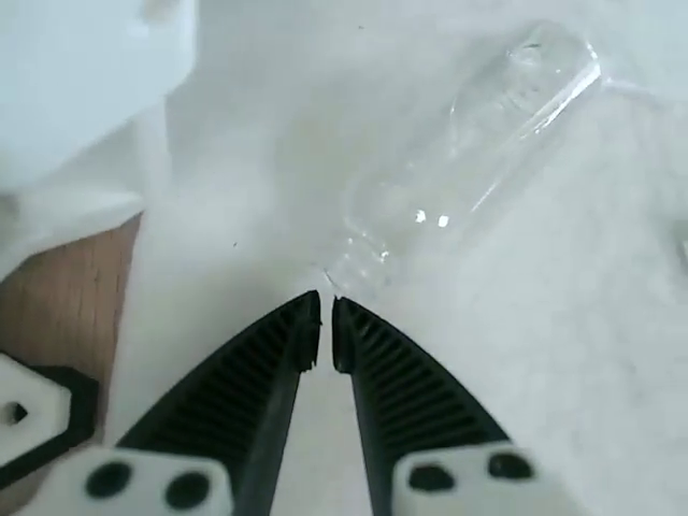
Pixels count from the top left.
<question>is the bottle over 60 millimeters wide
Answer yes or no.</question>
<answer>no</answer>
